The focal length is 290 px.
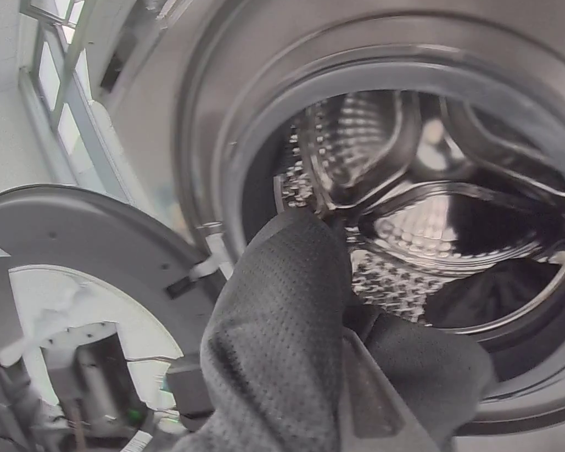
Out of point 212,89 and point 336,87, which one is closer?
point 336,87

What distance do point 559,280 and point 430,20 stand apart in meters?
0.247

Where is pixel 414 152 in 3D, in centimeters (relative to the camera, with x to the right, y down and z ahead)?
(20.3, -10.9, 39.7)

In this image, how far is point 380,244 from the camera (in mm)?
560

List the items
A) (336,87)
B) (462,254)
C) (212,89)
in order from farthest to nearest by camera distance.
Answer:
(462,254) → (212,89) → (336,87)

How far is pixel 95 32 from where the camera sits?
253 mm

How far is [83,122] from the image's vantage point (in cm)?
215.2

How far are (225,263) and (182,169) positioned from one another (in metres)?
0.116

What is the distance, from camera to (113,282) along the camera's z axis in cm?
28.7

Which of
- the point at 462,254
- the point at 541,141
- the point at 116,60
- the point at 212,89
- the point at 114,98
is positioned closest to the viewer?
the point at 541,141

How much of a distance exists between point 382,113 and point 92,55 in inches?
16.54

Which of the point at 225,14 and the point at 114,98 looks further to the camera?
the point at 114,98

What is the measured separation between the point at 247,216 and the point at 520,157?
37.9 centimetres

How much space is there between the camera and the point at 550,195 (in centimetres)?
31.7

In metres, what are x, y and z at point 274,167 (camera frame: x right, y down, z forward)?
(-0.008, -0.056, 0.273)

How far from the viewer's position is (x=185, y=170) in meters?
0.284

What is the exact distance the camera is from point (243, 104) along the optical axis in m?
0.196

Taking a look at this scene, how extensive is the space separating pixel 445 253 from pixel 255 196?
40.4cm

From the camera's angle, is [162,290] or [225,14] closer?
[225,14]

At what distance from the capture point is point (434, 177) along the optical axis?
40.4 centimetres

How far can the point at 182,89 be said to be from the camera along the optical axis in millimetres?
217

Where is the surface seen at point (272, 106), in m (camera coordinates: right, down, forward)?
(-0.007, -0.077, 0.173)

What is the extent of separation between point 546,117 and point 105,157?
9.022 feet
